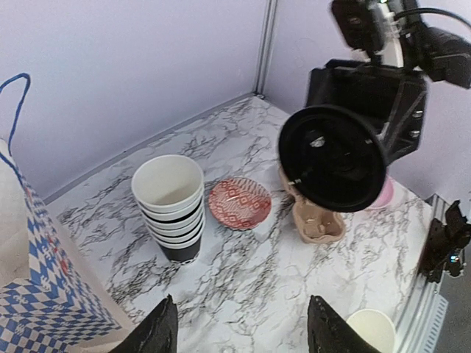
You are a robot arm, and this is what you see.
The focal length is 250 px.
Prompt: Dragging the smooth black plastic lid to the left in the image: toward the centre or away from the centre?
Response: toward the centre

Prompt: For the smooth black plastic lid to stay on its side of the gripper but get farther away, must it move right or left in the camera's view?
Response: right

